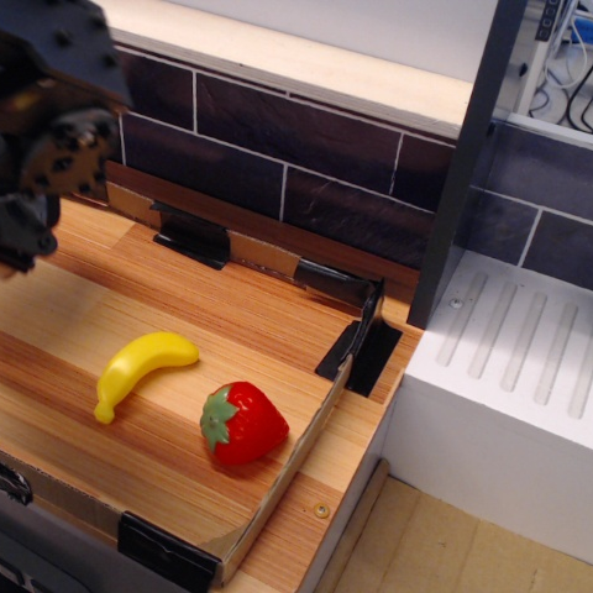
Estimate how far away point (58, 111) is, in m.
0.217
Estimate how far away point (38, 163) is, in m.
0.245
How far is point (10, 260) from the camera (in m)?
0.350
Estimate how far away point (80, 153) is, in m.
0.249
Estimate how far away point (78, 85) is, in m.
0.207
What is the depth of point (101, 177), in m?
0.283
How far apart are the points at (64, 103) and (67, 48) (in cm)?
1.7
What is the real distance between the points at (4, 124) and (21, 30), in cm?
3.8
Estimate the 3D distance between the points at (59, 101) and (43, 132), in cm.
2.0
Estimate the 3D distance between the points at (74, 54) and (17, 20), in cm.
2.4
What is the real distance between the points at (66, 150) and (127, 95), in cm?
2.8
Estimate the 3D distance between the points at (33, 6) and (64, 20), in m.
0.015
